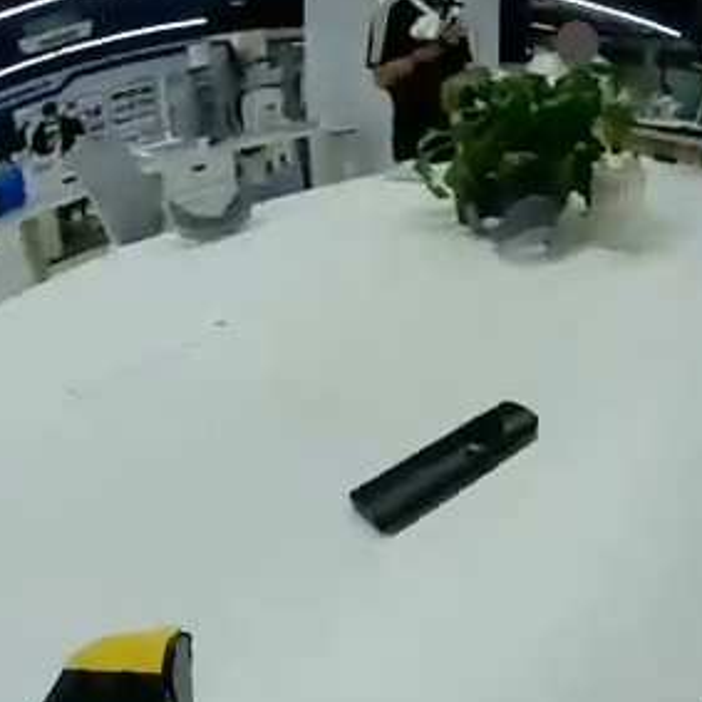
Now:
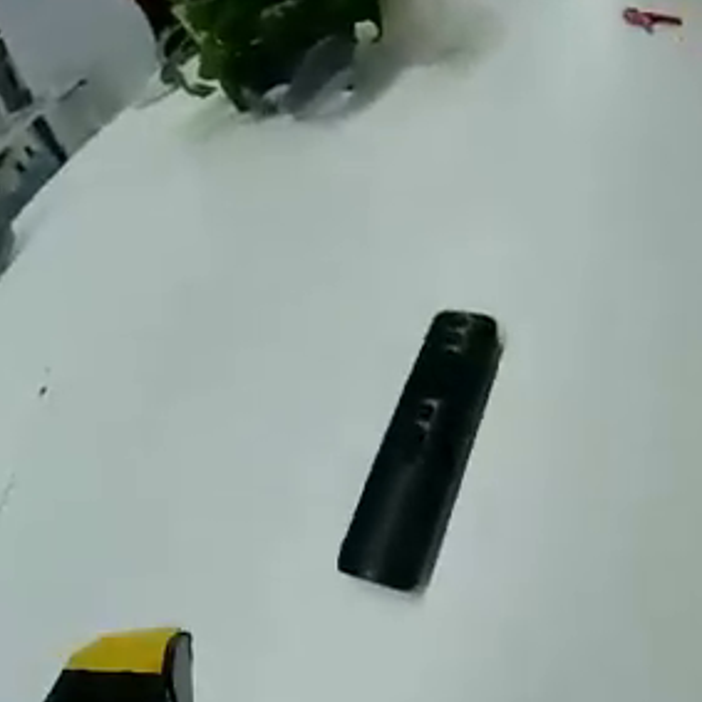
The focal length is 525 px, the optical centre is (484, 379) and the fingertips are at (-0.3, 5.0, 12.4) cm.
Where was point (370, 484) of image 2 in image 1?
[398, 467]
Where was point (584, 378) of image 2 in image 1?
[578, 478]
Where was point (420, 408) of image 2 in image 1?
[464, 446]
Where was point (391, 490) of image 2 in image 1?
[408, 477]
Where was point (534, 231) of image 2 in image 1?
[607, 384]
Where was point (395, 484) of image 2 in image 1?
[412, 475]
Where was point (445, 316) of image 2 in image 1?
[509, 404]
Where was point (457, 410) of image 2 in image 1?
[483, 457]
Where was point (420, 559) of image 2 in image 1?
[400, 519]
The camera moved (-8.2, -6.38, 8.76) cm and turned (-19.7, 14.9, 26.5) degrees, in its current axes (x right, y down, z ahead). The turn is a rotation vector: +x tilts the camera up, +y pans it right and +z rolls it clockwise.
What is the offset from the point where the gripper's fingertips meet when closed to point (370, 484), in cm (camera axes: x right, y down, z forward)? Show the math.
Same point in image 1: (398, 467)
Lens distortion: small
Without the rotation = (398, 467) rotated by (19.7, -14.9, -26.5) degrees = (264, 354)
Parallax in y = 354 - 484 = -130 px
Pixels from centre = 354 - 379 = -25 px
Depth = (focal length · move down - pixels from centre · move ahead) / parallax = (525 · (-6.38) - (-25) · 8.76) / (-130) = (-3349.5 - (-219)) / (-130) = -3130.5 / (-130) = 24.1 cm
Right of the camera ≈ -5.4 cm
Down from the camera ≈ 5.0 cm
From the fingertips = (right, down, depth) - fingertips = (-5.4, 5.0, 24.1) - (-0.3, 5.0, 12.4) = (-5.1, 0.0, 11.7) cm
Between the fingers? no
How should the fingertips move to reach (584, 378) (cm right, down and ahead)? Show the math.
Same point in image 1: (578, 478)
Lens distortion: small
Without the rotation = (578, 478) rotated by (19.7, -14.9, -26.5) degrees = (436, 280)
Parallax in x = 436 - 584 = -148 px
Pixels from centre = 436 - 484 = -48 px
Depth = (focal length · move right - pixels from centre · move ahead) / parallax = (525 · (-8.2) - (-48) · 8.76) / (-148) = (-4305 - (-420.48)) / (-148) = -3884.52 / (-148) = 26.2 cm
Right of the camera = (x - centre x) · depth / focal length = (584 - 484) · 26.2 / 525 = 5.0 cm
Down from the camera = (y - centre y) · depth / focal length = (378 - 379) · 26.2 / 525 = 0.0 cm
From the fingertips = (right, down, depth) - fingertips = (5.0, 0.0, 26.2) - (-0.3, 5.0, 12.4) = (5.3, -5.0, 13.8) cm
Between the fingers? no
